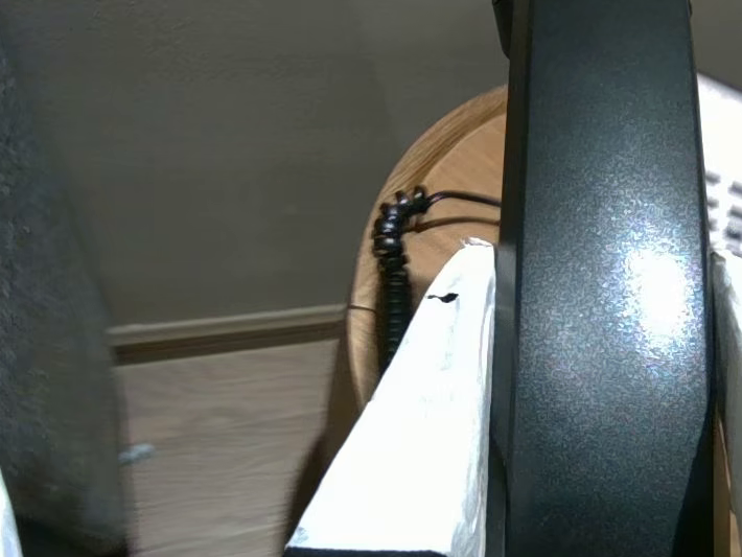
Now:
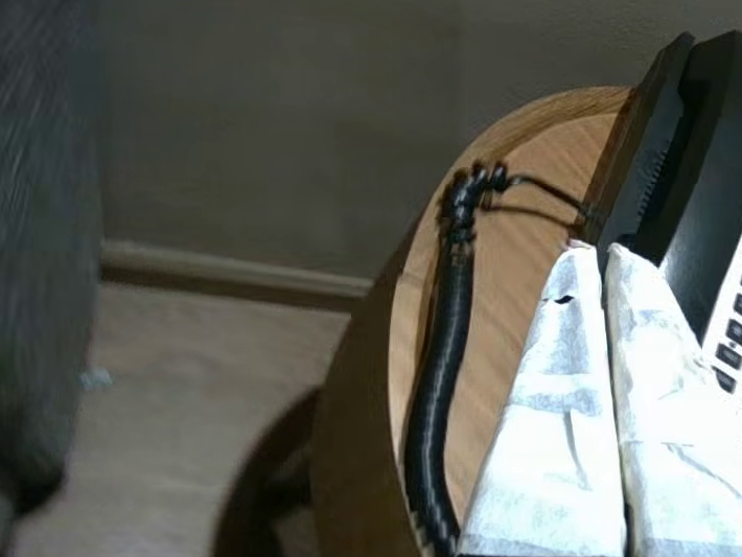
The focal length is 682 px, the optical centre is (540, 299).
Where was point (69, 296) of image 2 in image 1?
[88, 387]
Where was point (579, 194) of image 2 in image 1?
[497, 195]
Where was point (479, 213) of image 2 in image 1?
[409, 236]
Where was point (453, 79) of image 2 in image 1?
[380, 104]
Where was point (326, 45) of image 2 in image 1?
[256, 104]
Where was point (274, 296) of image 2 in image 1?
[279, 337]
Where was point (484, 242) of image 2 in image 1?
[420, 259]
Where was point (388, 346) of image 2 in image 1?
[353, 372]
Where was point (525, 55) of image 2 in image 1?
[439, 66]
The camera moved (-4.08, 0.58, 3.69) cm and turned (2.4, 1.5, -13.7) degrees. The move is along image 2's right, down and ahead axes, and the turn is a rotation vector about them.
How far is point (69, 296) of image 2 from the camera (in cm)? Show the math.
Same point in image 1: (88, 387)
Lens distortion: small
With the camera's turn undone = (88, 387) rotated by (-2.4, -1.5, 13.7) degrees = (49, 303)
Shift in x = 49 - 69 = -20 px
Pixels from centre = 49 - 540 = -491 px
Depth = (focal length · move right - pixels from centre · move ahead) / shift = (682 · (-4.08) - (-491) · 3.69) / (-20) = (-2782.56 - (-1811.79)) / (-20) = -970.77 / (-20) = 48.5 cm
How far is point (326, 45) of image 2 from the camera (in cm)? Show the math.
Same point in image 1: (256, 104)
Lens distortion: small
With the camera's turn undone = (256, 104) rotated by (-2.4, -1.5, 13.7) degrees = (290, 69)
Shift in x = 290 - 326 = -36 px
Pixels from centre = 290 - 540 = -250 px
Depth = (focal length · move right - pixels from centre · move ahead) / shift = (682 · (-4.08) - (-250) · 3.69) / (-36) = (-2782.56 - (-922.5)) / (-36) = -1860.06 / (-36) = 51.7 cm
